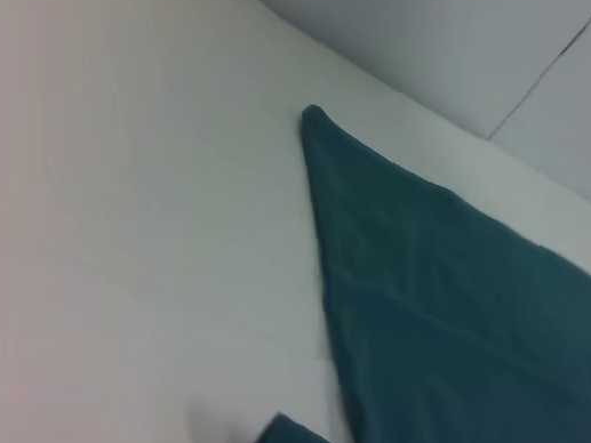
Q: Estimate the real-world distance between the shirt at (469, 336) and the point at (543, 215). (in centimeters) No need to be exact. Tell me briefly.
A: Roughly 41 centimetres in a straight line.
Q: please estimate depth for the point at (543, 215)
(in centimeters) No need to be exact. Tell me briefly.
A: Estimated at 84 centimetres.
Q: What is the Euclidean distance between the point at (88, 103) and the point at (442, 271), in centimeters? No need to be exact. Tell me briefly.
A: Approximately 28 centimetres.
